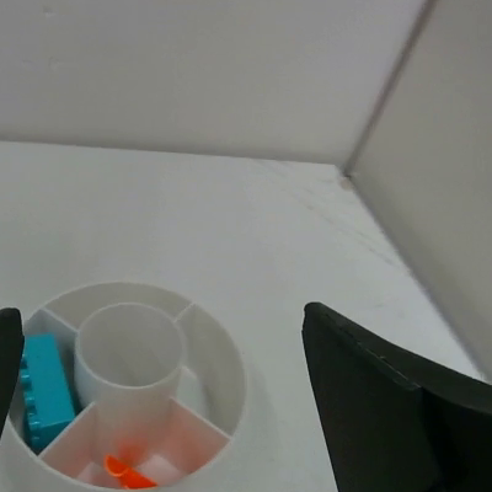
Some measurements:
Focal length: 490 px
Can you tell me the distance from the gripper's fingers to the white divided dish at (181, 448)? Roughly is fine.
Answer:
177 mm
